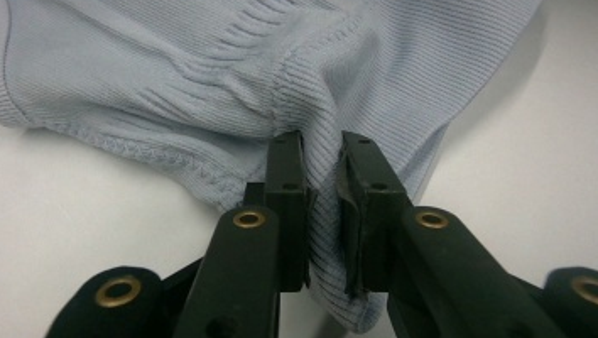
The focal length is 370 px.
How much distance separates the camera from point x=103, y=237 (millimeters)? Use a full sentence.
Seen from the camera, point x=103, y=237 lies at a depth of 108mm.
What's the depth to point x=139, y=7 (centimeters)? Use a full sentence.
From where the picture was taken, point x=139, y=7 is about 13cm away.
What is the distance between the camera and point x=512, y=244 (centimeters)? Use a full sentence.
Point x=512, y=244 sits 11cm from the camera.
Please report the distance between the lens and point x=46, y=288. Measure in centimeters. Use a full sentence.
The depth of point x=46, y=288 is 10cm.
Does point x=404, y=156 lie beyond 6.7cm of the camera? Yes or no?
Yes.
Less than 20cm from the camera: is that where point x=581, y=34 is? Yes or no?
Yes.
